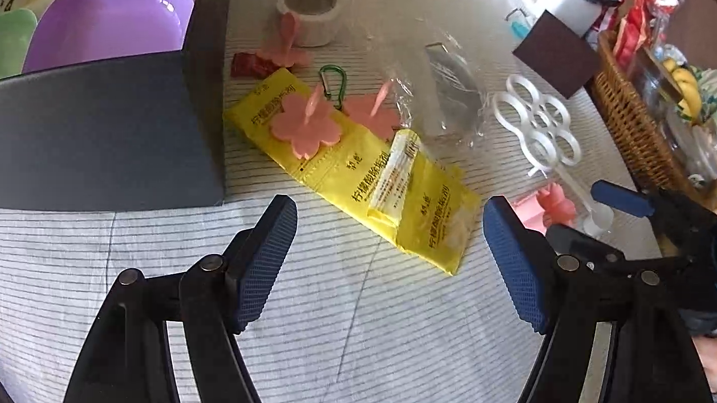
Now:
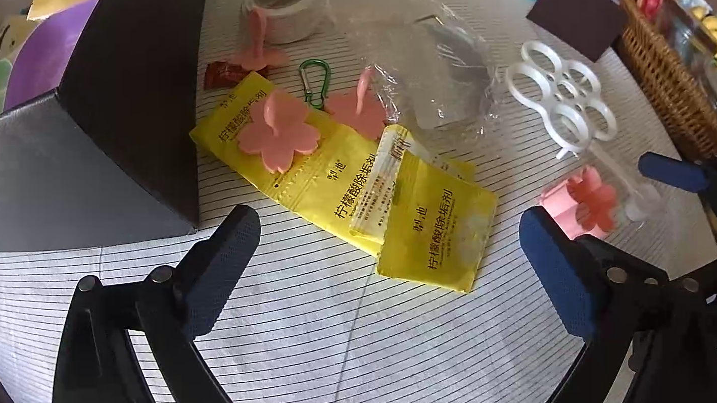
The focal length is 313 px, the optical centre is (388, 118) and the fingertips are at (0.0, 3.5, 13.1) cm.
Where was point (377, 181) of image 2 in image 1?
[393, 172]
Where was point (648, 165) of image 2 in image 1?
[599, 190]
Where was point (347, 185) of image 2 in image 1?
[363, 175]
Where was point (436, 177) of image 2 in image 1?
[437, 175]
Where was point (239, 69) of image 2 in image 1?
[268, 64]
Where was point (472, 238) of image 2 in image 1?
[459, 229]
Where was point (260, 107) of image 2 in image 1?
[291, 100]
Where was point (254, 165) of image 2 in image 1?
[283, 150]
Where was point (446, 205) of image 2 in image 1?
[444, 198]
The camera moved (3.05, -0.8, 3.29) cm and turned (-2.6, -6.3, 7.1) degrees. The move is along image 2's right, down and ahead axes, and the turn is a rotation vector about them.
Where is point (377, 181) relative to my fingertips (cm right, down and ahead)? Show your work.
In image 1: (393, 172)
Lens distortion: small
Corrected for the turn = (393, 172) rotated by (2.6, 6.3, -7.1) degrees = (433, 155)
Parallax in x = 433 - 377 = 56 px
Pixels from centre = 433 - 388 = 45 px
Depth = (focal length * move right - pixels from centre * move ahead) / parallax = (313 * 3.05 - 45 * 3.29) / 56 = (954.65 - 148.05) / 56 = 806.6 / 56 = 14.4 cm
Right of the camera = (x - centre x) * depth / focal length = (377 - 388) * 14.4 / 313 = -0.5 cm
Down from the camera = (y - centre y) * depth / focal length = (181 - 118) * 14.4 / 313 = 2.9 cm
From the fingertips = (right, down, depth) - fingertips = (-0.5, 2.9, 14.4) - (0.0, 3.5, 13.1) = (-0.5, -0.6, 1.3) cm
Would closing now pinch that exact spot? maybe
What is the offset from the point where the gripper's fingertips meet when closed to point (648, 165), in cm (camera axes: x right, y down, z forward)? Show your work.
In image 1: (599, 190)
Lens distortion: too large to triangulate
Estimated depth: about 16.5 cm
Right of the camera: about 18.7 cm
Down from the camera: about 3.4 cm
From the fingertips = (right, down, depth) - fingertips = (18.7, 3.4, 16.5) - (0.0, 3.5, 13.1) = (18.7, -0.1, 3.4) cm
Would closing now pinch that exact spot? no
